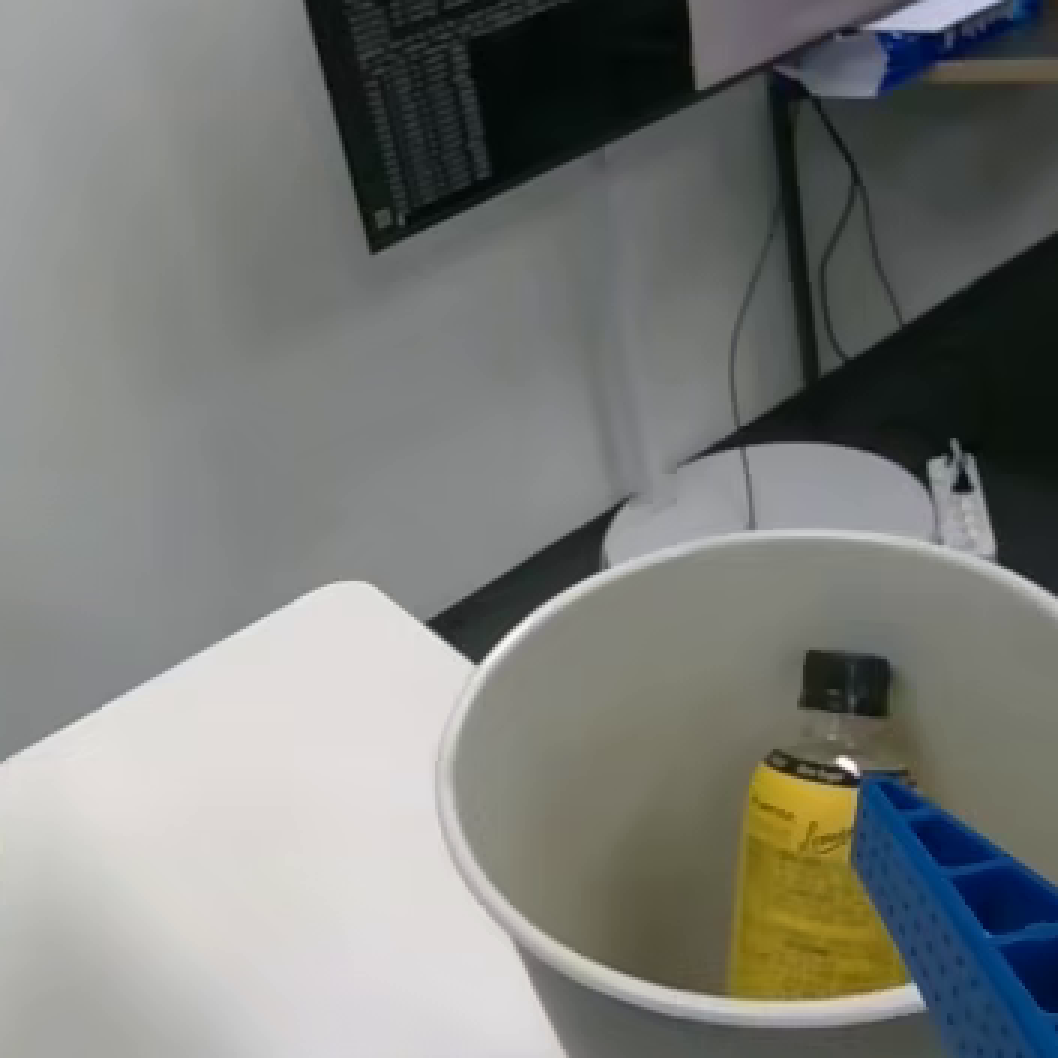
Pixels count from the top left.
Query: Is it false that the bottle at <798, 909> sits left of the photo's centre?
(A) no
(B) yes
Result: (B) yes
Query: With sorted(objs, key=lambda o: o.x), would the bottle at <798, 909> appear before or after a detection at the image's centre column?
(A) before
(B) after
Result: (B) after
